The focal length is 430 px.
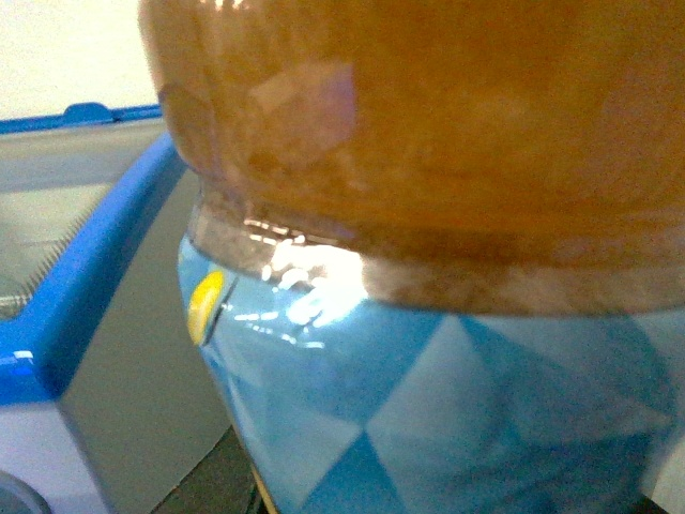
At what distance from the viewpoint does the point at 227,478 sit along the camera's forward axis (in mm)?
70

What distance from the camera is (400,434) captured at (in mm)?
139

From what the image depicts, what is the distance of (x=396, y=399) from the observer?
0.15 m

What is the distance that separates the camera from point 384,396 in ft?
0.51

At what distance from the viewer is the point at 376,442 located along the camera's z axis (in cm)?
13.9

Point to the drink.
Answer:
[428,321]
